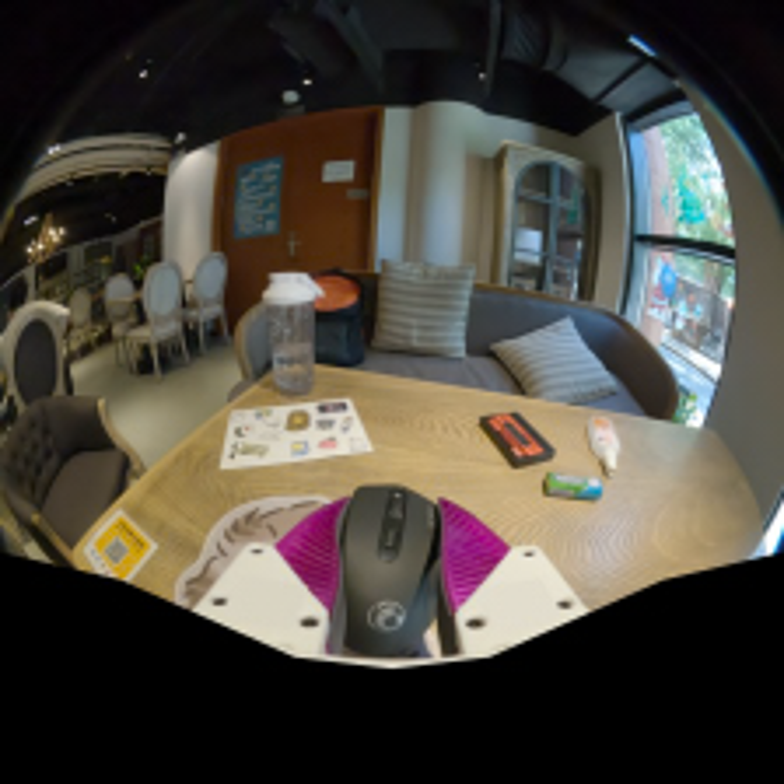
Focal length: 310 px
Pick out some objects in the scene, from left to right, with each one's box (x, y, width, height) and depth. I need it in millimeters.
white dining chair: [126, 262, 63, 120]; 1978 mm
white dining chair: [186, 252, 42, 102]; 2663 mm
white sticker sheet: [220, 399, 154, 70]; 457 mm
white dining chair: [228, 301, 42, 101]; 1161 mm
gray sofa: [231, 273, 448, 147]; 987 mm
clear plastic bottle: [262, 273, 60, 123]; 461 mm
black bag: [315, 270, 49, 98]; 1278 mm
striped pillow: [371, 262, 105, 95]; 1340 mm
striped pillow: [490, 318, 126, 84]; 1122 mm
green battery: [546, 472, 56, 28]; 347 mm
white glue bottle: [588, 416, 32, 60]; 425 mm

